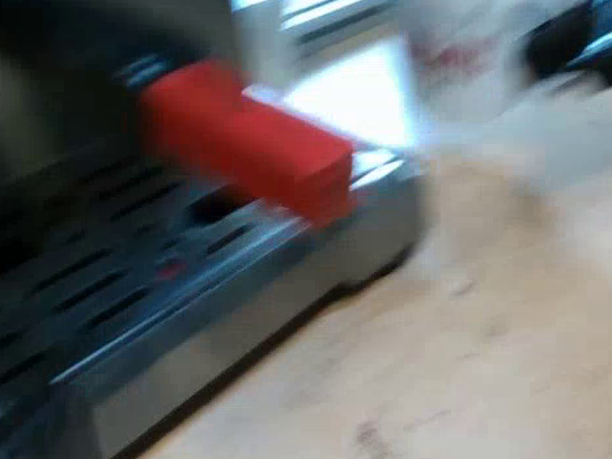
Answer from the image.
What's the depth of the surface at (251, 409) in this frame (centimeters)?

Roughly 34 centimeters

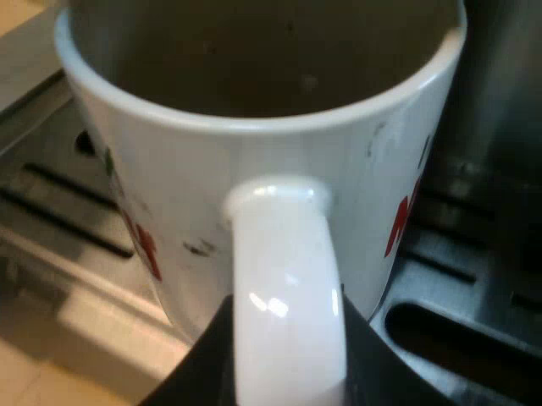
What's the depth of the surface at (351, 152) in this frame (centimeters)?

Roughly 10 centimeters

